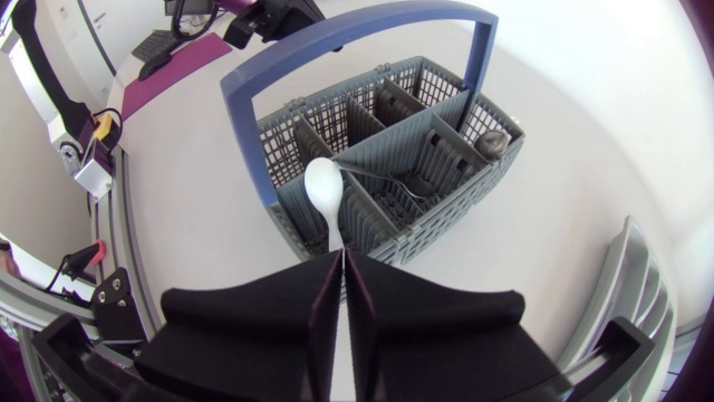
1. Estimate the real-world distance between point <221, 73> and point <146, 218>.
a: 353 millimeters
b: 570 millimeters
a
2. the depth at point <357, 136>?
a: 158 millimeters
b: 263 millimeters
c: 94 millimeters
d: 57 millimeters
b
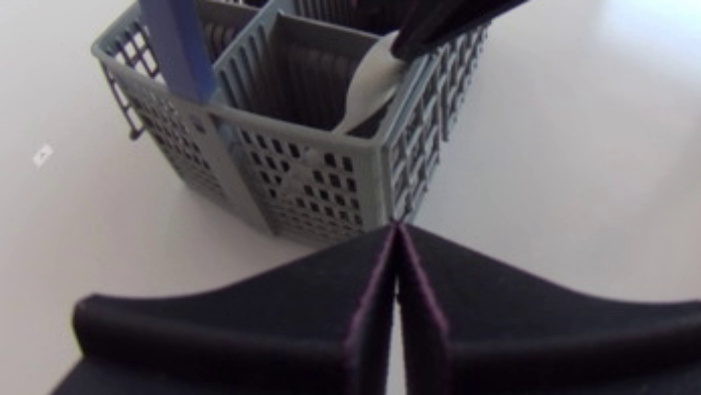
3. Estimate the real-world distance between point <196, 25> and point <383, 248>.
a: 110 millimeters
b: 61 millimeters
a
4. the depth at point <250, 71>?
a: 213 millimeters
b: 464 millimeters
a
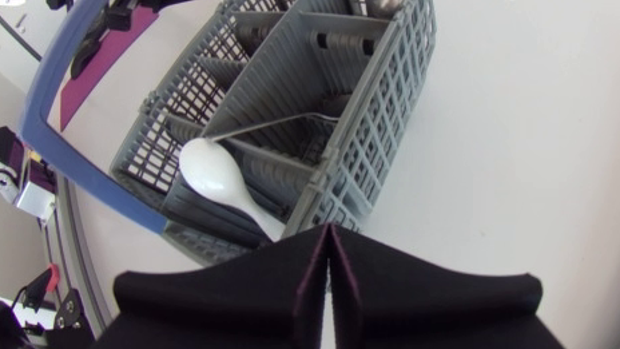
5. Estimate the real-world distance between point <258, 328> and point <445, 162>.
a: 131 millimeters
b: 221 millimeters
b
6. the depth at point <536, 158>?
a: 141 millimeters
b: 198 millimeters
b
